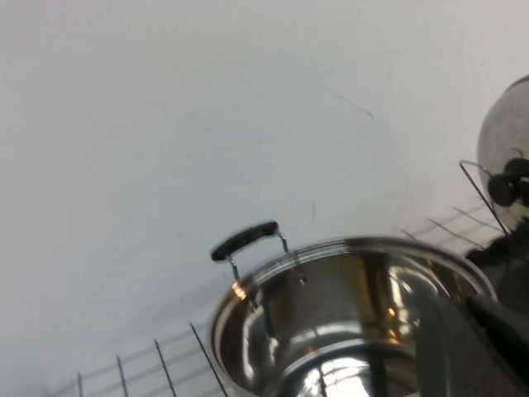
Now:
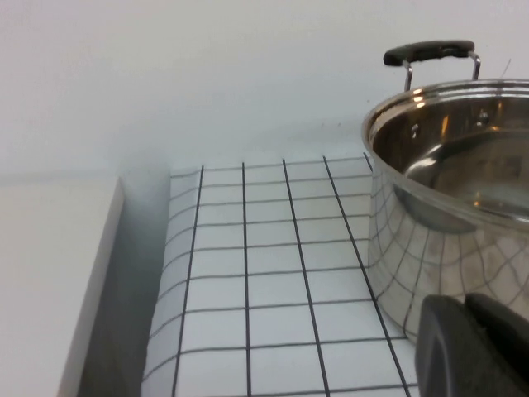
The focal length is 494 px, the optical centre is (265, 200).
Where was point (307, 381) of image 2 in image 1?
out of view
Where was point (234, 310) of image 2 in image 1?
out of view
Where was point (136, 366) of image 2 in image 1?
out of view
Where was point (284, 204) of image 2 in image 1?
[166, 395]
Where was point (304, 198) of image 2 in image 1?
[183, 381]
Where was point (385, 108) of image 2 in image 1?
[220, 310]
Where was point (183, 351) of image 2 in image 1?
out of view
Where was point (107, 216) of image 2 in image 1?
out of view
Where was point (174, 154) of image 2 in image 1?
[48, 373]
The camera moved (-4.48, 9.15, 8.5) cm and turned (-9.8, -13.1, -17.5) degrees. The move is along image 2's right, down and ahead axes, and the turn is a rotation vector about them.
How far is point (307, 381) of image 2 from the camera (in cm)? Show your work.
Match in image 1: out of view, so can't triangulate
Depth ≈ 31.9 cm
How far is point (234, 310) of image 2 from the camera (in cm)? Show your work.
Match in image 1: out of view, so can't triangulate
Depth ≈ 37.9 cm
